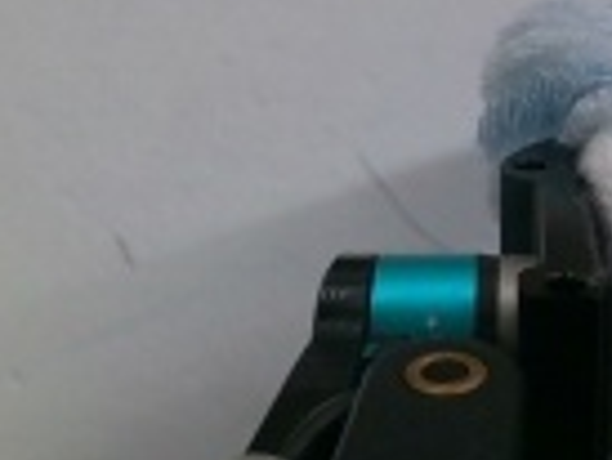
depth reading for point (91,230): 16.1 cm
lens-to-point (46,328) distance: 15.2 cm
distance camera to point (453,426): 6.5 cm
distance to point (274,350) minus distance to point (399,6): -4.4 cm
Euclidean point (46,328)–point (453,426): 9.8 cm
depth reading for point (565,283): 8.0 cm
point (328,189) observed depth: 16.9 cm
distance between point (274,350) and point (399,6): 8.1 cm
